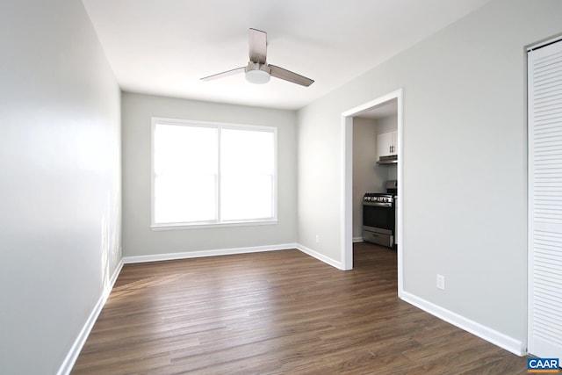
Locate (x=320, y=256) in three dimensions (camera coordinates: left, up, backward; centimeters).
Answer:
(-68, -117, -485)

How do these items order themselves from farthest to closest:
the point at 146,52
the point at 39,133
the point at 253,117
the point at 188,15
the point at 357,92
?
the point at 253,117
the point at 357,92
the point at 146,52
the point at 188,15
the point at 39,133

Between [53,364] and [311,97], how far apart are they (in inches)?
176

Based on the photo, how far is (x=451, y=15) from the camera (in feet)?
8.20

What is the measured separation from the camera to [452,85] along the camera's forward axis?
2.62 meters

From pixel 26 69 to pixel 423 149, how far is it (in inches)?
122

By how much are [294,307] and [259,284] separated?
31.8 inches

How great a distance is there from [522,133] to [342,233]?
8.44ft

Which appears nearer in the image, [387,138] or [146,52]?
[146,52]

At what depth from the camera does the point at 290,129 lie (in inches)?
225

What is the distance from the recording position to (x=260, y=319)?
8.89 ft

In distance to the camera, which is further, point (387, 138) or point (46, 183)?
point (387, 138)

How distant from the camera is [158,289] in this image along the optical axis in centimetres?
348

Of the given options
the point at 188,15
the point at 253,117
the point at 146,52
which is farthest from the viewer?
the point at 253,117

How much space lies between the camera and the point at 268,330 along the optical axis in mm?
2498

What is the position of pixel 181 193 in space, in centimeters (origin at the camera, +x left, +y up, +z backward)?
(173, -11, -497)

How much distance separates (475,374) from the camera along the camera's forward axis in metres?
1.91

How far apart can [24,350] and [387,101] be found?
368cm

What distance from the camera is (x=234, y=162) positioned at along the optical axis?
5.30 metres

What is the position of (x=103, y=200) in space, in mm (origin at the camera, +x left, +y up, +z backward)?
(1893, -140, -3049)

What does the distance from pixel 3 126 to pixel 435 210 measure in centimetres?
315

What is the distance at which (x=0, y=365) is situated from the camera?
116cm

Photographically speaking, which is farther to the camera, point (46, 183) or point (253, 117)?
point (253, 117)
